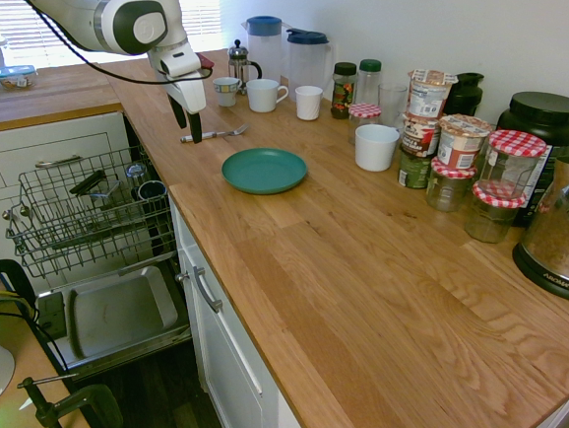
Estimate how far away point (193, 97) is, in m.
0.74
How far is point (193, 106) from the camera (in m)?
0.75
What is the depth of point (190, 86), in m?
0.73
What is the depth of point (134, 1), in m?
0.63
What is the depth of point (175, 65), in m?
0.71
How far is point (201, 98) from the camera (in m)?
0.75
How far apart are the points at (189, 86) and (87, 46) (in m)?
0.19
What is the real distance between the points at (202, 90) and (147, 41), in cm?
13.4
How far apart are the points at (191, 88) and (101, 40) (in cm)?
17.0
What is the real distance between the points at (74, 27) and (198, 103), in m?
0.24
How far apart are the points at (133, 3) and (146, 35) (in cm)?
5.2
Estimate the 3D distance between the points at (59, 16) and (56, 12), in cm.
0.9
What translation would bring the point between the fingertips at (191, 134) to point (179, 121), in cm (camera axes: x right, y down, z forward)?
-3.1, -3.2, 1.1
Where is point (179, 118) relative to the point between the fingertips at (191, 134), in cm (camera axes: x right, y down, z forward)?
-3.0, -3.9, 0.7
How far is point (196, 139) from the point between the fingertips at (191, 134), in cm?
5.1
